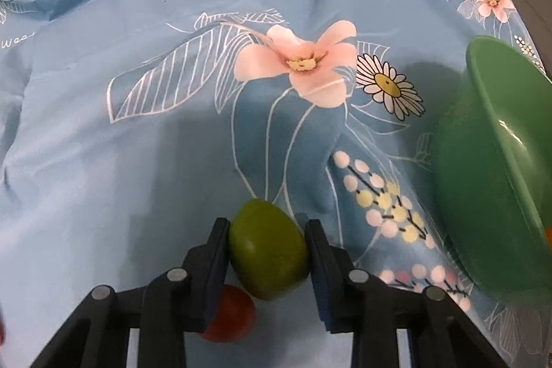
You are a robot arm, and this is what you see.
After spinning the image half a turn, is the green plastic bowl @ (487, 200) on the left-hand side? yes
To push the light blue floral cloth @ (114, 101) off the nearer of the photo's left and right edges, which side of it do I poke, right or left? right
